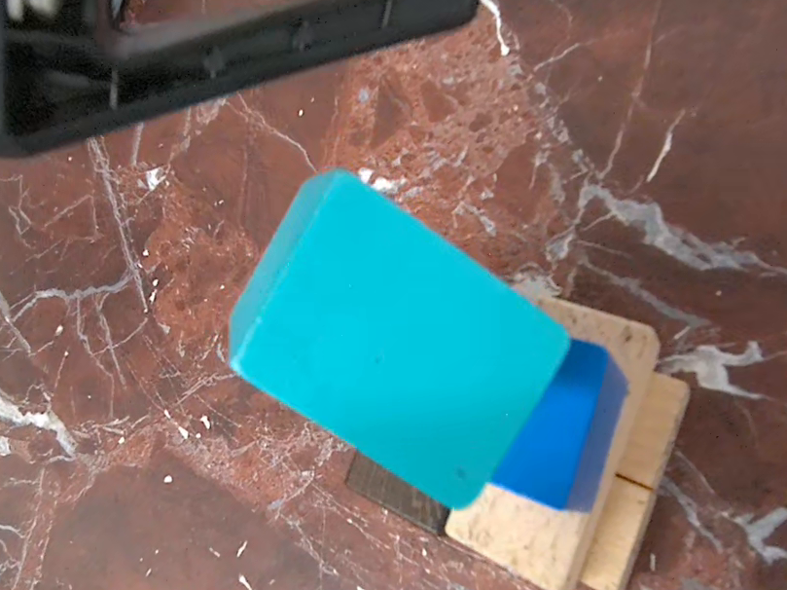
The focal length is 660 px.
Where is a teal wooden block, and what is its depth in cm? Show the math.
Position in the image: (375, 326)
Opposite edges: (333, 431), (452, 245)
Size in pixels = √((452 − 333)² + (431 − 245)²) = 221 px
Real size ≈ 2.9 cm
Distance from the camera = focal length × real size / size in pixels = 660 × 2.9 / 221 = 8.7 cm
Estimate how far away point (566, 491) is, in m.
0.119
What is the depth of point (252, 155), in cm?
26.3
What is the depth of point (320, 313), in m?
0.089
